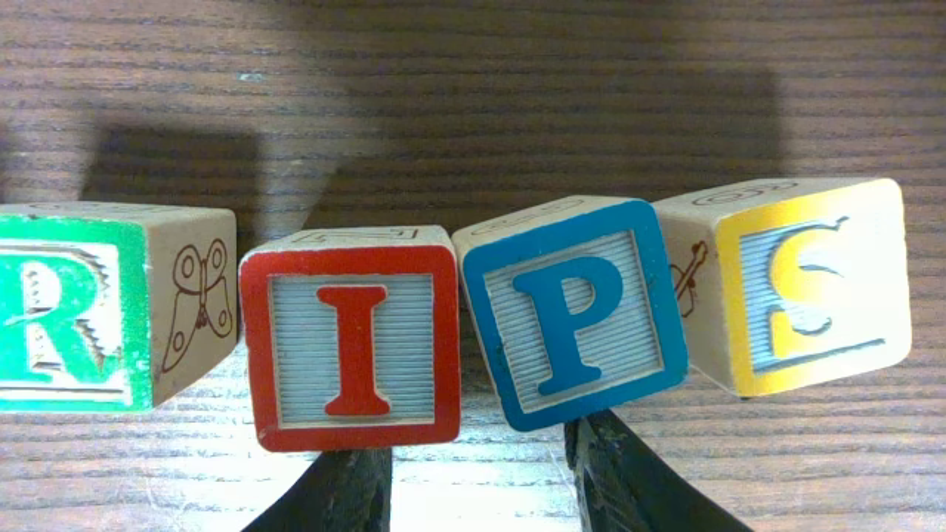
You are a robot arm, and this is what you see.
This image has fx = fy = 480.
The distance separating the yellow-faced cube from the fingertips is 6.5 centimeters.
